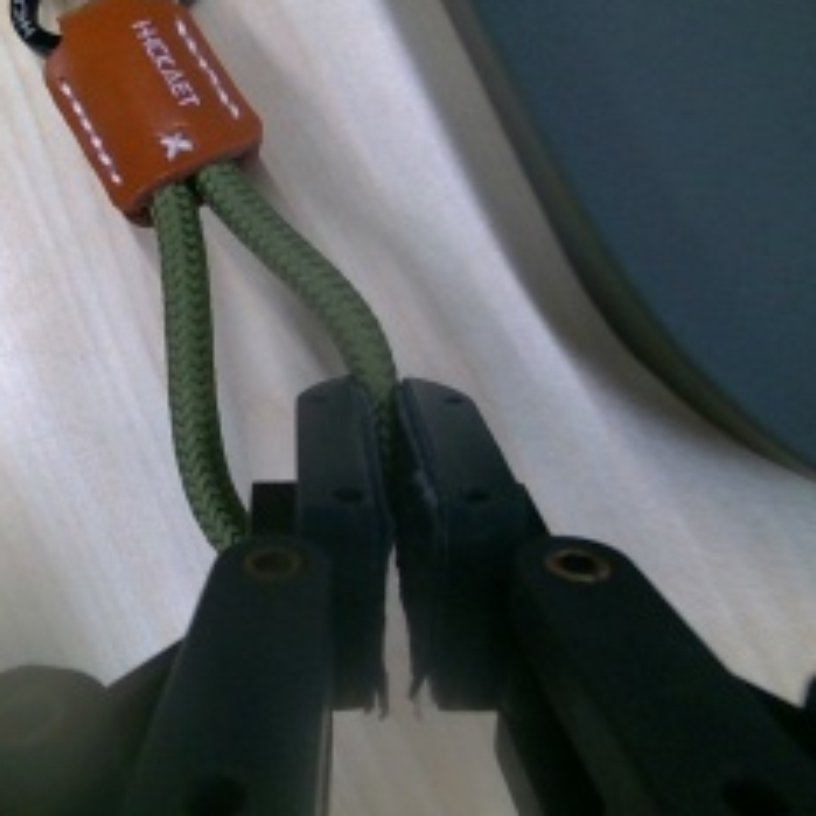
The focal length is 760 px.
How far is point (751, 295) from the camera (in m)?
0.12
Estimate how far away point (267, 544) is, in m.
0.07
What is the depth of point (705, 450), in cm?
12.3
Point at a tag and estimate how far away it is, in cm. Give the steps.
Location: (155, 106)
Edge pixels: (75, 135), (210, 52)
Apparent span = sqrt((210 - 75)^2 + (135 - 52)^2) = 158 px
Real span ≈ 2.7 cm
Distance from the camera = focal length * real span / apparent span = 760 * 2.7 / 158 = 13.0 cm
